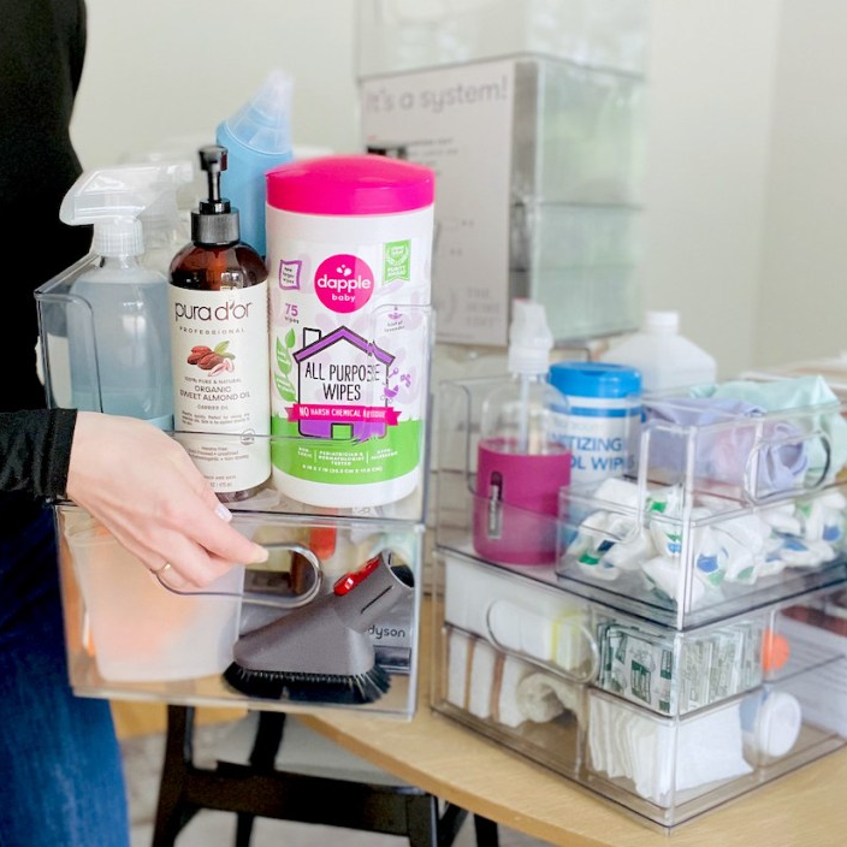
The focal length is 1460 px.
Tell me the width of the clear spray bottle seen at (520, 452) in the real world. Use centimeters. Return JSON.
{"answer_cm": 6.6}
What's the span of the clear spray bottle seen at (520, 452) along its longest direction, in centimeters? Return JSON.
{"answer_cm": 18.9}
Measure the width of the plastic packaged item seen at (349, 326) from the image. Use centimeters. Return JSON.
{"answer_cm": 9.5}
